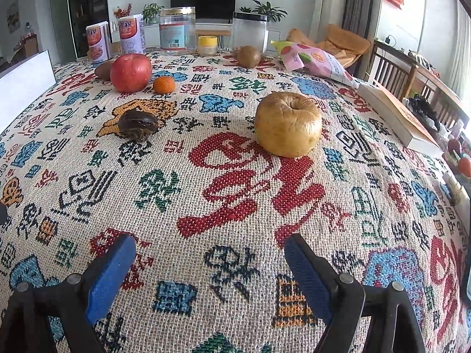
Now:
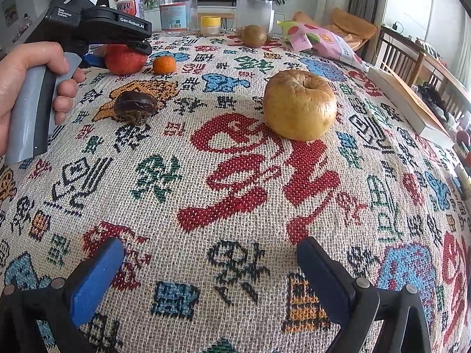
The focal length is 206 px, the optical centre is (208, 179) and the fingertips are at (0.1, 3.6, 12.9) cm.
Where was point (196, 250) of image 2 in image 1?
[193, 254]
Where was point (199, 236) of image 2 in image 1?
[197, 241]
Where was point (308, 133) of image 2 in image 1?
[295, 150]
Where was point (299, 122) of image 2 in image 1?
[286, 141]
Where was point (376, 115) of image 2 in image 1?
[363, 131]
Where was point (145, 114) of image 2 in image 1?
[147, 132]
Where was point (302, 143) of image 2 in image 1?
[290, 159]
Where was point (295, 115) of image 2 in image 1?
[282, 134]
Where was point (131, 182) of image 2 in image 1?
[135, 193]
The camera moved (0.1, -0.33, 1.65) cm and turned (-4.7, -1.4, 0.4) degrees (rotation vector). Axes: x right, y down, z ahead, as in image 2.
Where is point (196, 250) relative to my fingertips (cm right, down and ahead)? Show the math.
Match in image 1: (193, 254)
Lens distortion: too large to triangulate
Depth ≈ 11.0 cm
Right of the camera = (x - centre x) · depth / focal length = (196 - 208) · 11.0 / 206 = -0.6 cm
Down from the camera = (y - centre y) · depth / focal length = (250 - 179) · 11.0 / 206 = 3.8 cm
Offset = (right, down, depth) - fingertips = (-0.6, 3.8, 11.0) - (0.1, 3.6, 12.9) = (-0.7, 0.2, -1.9) cm
Would closing now pinch that exact spot? yes
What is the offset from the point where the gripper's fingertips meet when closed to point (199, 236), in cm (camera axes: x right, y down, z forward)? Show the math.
Match in image 1: (197, 241)
Lens distortion: small
Without the rotation = (197, 241) rotated by (4.7, 1.4, -0.4) degrees = (203, 223)
Shift in y = 223 - 236 = -13 px
Pixels from centre = 223 - 179 = 44 px
Depth = (focal length · move down - pixels from centre · move ahead) / shift = (206 · (-0.33) - 44 · 1.65) / (-13) = (-67.98 - 72.6) / (-13) = -140.58 / (-13) = 10.8 cm
Right of the camera = (x - centre x) · depth / focal length = (199 - 208) · 10.8 / 206 = -0.5 cm
Down from the camera = (y - centre y) · depth / focal length = (236 - 179) · 10.8 / 206 = 3.0 cm
Offset = (right, down, depth) - fingertips = (-0.5, 3.0, 10.8) - (0.1, 3.6, 12.9) = (-0.6, -0.6, -2.1) cm
Would closing now pinch that exact spot? maybe
